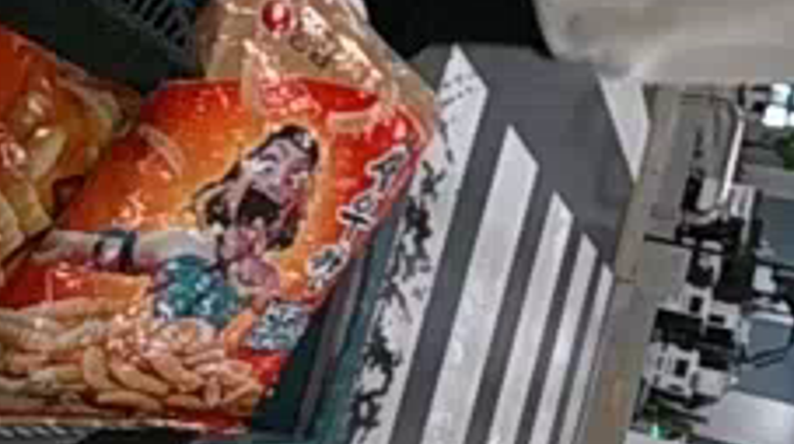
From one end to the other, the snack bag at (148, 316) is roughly 22 centimeters.
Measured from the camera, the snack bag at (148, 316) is 32 centimeters away.
